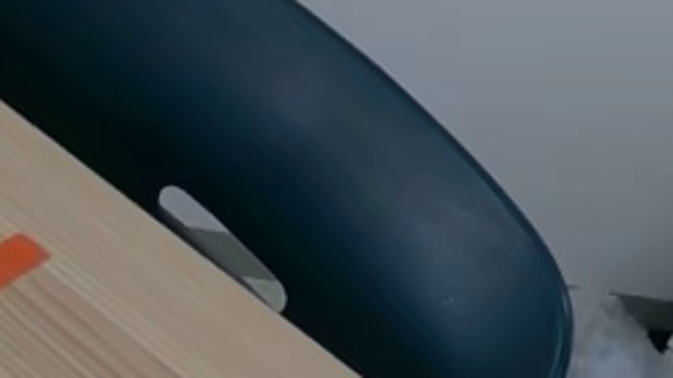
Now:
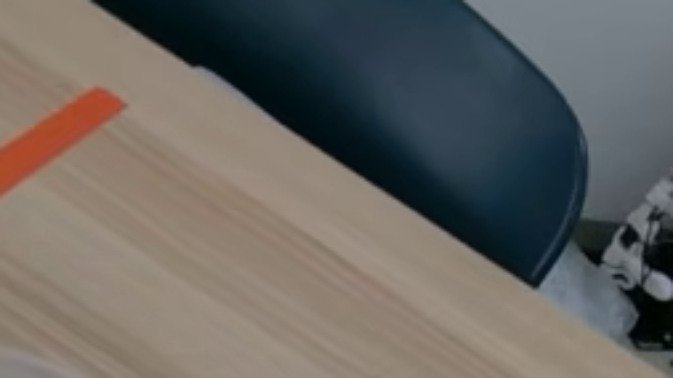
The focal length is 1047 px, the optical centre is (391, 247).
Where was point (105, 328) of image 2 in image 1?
out of view
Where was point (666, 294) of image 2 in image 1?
out of view
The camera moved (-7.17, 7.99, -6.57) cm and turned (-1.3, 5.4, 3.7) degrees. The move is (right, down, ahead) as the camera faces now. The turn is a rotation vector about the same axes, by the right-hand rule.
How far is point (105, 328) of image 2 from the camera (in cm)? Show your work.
In image 1: out of view, so can't triangulate
Estimated depth ≈ 43.6 cm
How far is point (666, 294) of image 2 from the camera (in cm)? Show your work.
In image 1: out of view, so can't triangulate
Estimated depth ≈ 181.8 cm
